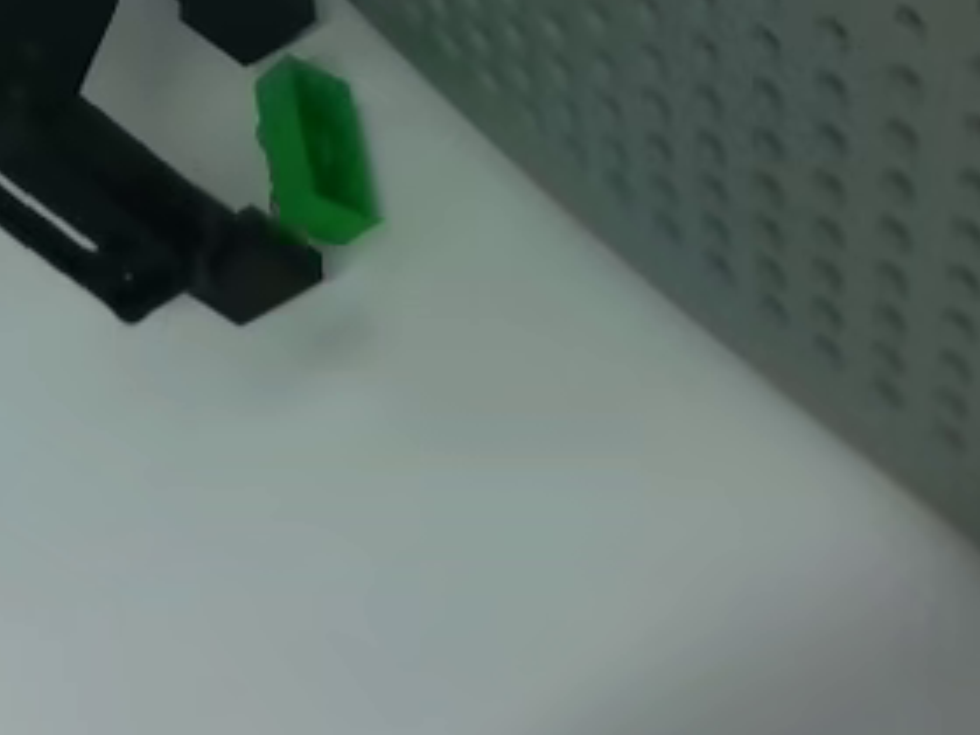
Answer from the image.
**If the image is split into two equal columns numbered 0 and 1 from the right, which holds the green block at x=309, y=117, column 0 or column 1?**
Column 1

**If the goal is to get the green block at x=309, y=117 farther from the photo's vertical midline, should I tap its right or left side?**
Right

